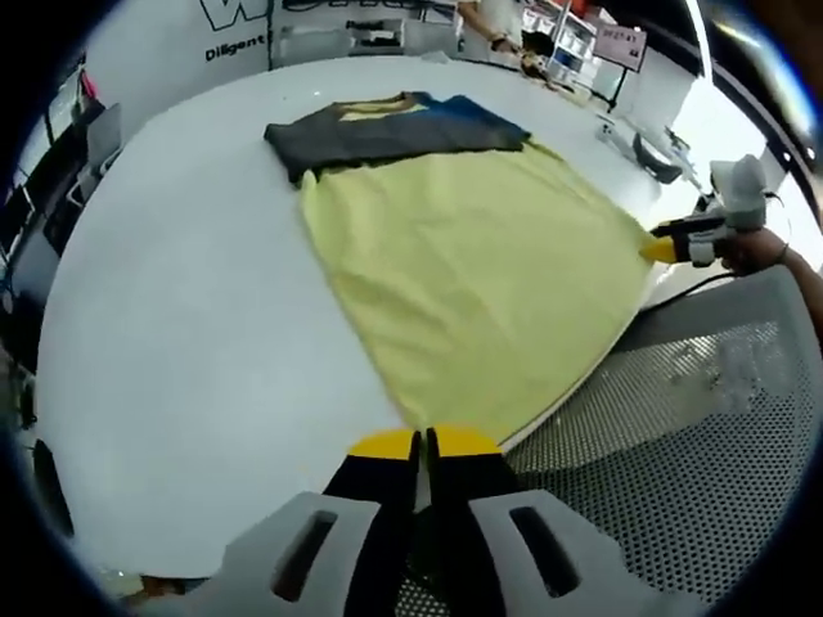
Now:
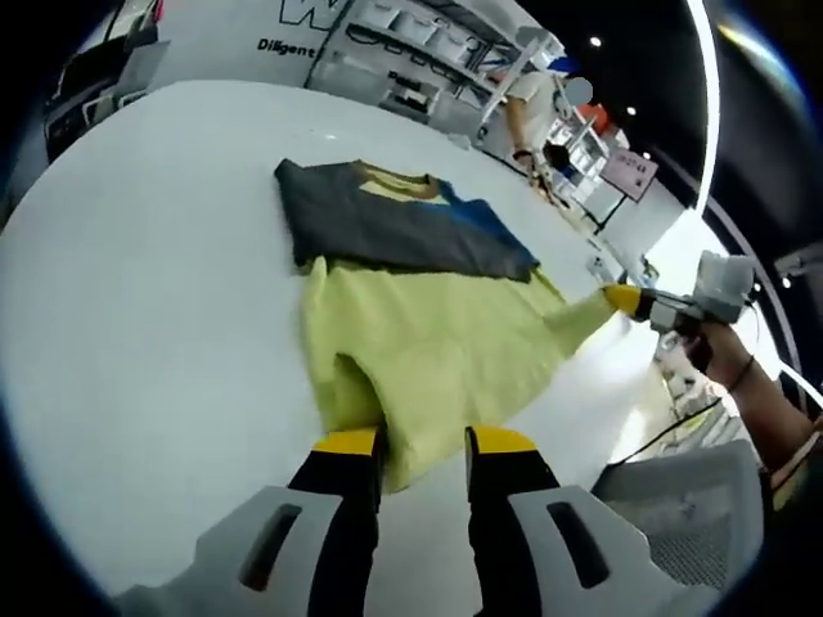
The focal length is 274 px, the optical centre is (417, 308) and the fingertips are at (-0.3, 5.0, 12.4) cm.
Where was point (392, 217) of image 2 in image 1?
[371, 130]
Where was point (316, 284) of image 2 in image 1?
[308, 187]
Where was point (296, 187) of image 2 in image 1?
[282, 137]
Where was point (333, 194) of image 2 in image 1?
[315, 130]
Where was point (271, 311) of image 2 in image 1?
[278, 217]
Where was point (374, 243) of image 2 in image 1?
[354, 149]
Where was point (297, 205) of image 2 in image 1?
[285, 147]
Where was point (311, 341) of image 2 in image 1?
[310, 224]
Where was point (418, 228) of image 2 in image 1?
[396, 130]
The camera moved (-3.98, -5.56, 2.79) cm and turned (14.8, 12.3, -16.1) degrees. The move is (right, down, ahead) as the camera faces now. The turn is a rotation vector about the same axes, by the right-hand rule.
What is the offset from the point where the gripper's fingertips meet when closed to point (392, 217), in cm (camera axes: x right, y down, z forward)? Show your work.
In image 1: (371, 130)
Lens distortion: noticeable, but triangulation still works here
Without the rotation = (371, 130) rotated by (-14.8, -12.3, 16.1) degrees = (357, 200)
Disparity in x = 357 - 392 = -35 px
Pixels from centre = 357 - 417 = -60 px
Depth = (focal length * move right - pixels from centre * move ahead) / disparity = (274 * (-3.98) - (-60) * 2.79) / (-35) = (-1090.52 - (-167.4)) / (-35) = -923.12 / (-35) = 26.4 cm
Right of the camera ~ -2.5 cm
Down from the camera ~ -9.1 cm
From the fingertips = (right, down, depth) - fingertips = (-2.5, -9.1, 26.4) - (-0.3, 5.0, 12.4) = (-2.2, -14.1, 14.0) cm
Between the fingers? no
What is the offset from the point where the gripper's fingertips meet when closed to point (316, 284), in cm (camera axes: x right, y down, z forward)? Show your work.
In image 1: (308, 187)
Lens distortion: too large to triangulate
Depth ~ 16.2 cm
Right of the camera ~ -6.3 cm
Down from the camera ~ -1.5 cm
From the fingertips = (right, down, depth) - fingertips = (-6.3, -1.5, 16.2) - (-0.3, 5.0, 12.4) = (-6.0, -6.5, 3.8) cm
Between the fingers? no
